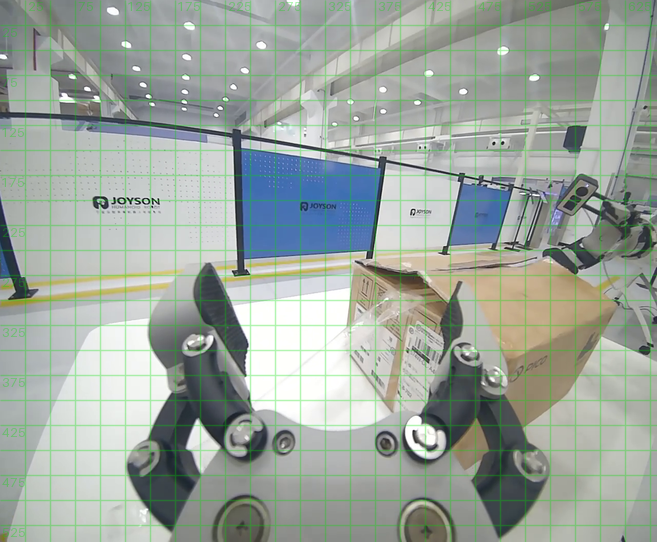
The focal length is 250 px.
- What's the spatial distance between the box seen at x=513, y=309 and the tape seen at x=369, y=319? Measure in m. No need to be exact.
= 0.16
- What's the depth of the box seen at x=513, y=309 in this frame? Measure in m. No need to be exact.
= 0.25
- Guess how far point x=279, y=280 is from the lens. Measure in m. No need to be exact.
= 2.20
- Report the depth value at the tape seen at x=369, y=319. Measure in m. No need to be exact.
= 0.34
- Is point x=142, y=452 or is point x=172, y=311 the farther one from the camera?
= point x=172, y=311
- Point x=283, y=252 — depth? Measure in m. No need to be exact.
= 2.43
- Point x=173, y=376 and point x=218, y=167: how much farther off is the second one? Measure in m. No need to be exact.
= 1.80
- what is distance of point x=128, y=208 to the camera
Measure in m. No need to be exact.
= 1.68
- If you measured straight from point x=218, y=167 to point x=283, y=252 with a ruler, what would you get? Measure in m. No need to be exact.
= 0.93
